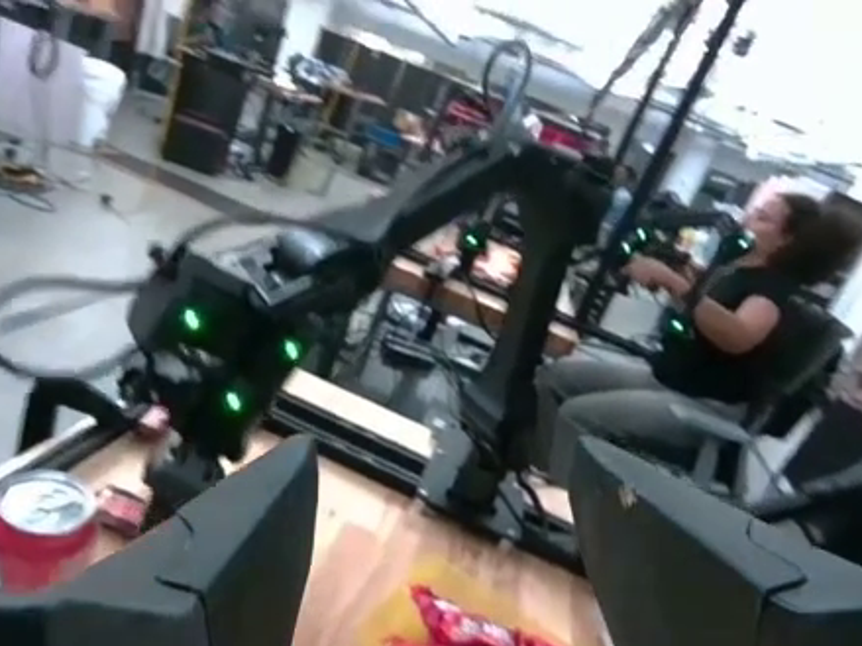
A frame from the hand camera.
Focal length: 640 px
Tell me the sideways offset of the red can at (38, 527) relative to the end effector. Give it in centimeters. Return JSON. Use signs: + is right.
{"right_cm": -21.5}
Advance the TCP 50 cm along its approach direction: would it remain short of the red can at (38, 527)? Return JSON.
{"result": false}
